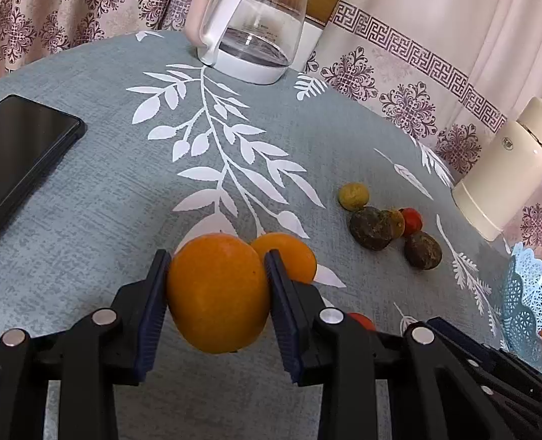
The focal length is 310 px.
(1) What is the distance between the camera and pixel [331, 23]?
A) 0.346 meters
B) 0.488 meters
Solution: B) 0.488 meters
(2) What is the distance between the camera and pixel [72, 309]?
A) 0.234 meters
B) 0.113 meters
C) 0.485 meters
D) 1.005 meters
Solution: B) 0.113 meters
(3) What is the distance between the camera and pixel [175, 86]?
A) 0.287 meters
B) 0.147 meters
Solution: A) 0.287 meters
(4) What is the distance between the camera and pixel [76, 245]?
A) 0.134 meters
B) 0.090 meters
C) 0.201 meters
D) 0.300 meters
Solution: A) 0.134 meters
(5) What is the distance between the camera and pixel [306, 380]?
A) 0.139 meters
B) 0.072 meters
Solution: B) 0.072 meters
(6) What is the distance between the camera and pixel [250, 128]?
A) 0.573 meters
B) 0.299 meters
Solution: B) 0.299 meters
